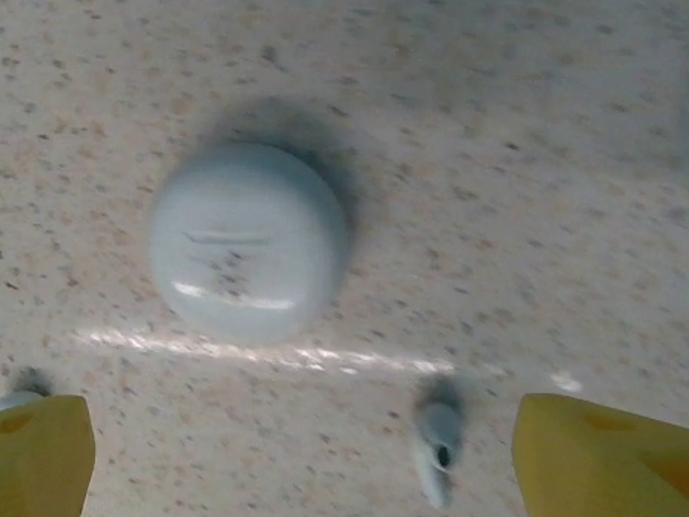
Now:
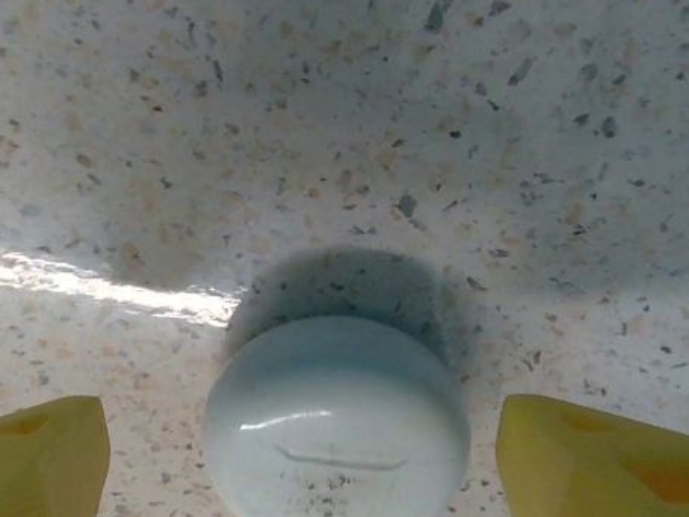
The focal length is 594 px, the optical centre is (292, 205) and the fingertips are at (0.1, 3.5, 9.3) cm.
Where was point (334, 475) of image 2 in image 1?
[229, 253]
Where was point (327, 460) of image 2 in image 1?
[220, 239]
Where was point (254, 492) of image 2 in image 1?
[175, 279]
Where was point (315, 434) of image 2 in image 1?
[208, 216]
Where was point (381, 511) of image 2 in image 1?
[272, 284]
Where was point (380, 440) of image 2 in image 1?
[258, 217]
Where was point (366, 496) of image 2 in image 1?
[258, 271]
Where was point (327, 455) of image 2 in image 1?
[219, 234]
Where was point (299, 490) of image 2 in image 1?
[208, 271]
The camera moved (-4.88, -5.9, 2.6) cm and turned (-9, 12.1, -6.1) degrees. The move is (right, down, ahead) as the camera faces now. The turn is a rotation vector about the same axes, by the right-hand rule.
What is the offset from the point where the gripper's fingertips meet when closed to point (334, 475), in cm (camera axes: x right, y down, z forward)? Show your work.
Same point in image 1: (229, 253)
Lens distortion: small
With the camera's turn undone = (229, 253) rotated by (9, -12.1, 6.1) degrees = (97, 145)
Parallax in y = 145 - 475 = -330 px
Pixels from centre = 145 - 205 = -60 px
Depth = (focal length * move down - pixels from centre * move ahead) / parallax = (594 * (-5.9) - (-60) * 2.6) / (-330) = (-3504.6 - (-156)) / (-330) = -3348.6 / (-330) = 10.1 cm
Right of the camera = (x - centre x) * depth / focal length = (334 - 292) * 10.1 / 594 = 0.7 cm
Down from the camera = (y - centre y) * depth / focal length = (475 - 205) * 10.1 / 594 = 4.6 cm
From the fingertips = (right, down, depth) - fingertips = (0.7, 4.6, 10.1) - (0.1, 3.5, 9.3) = (0.6, 1.1, 0.8) cm
Between the fingers? maybe
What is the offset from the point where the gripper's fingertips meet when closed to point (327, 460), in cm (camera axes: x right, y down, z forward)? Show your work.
Same point in image 1: (220, 239)
Lens distortion: small
With the camera's turn undone = (220, 239) rotated by (9, -12.1, 6.1) degrees = (88, 129)
Parallax in y = 129 - 460 = -331 px
Pixels from centre = 129 - 205 = -76 px
Depth = (focal length * move down - pixels from centre * move ahead) / parallax = (594 * (-5.9) - (-76) * 2.6) / (-331) = (-3504.6 - (-197.6)) / (-331) = -3307 / (-331) = 10.0 cm
Right of the camera = (x - centre x) * depth / focal length = (327 - 292) * 10.0 / 594 = 0.6 cm
Down from the camera = (y - centre y) * depth / focal length = (460 - 205) * 10.0 / 594 = 4.3 cm
From the fingertips = (right, down, depth) - fingertips = (0.6, 4.3, 10.0) - (0.1, 3.5, 9.3) = (0.5, 0.8, 0.7) cm
Between the fingers? maybe
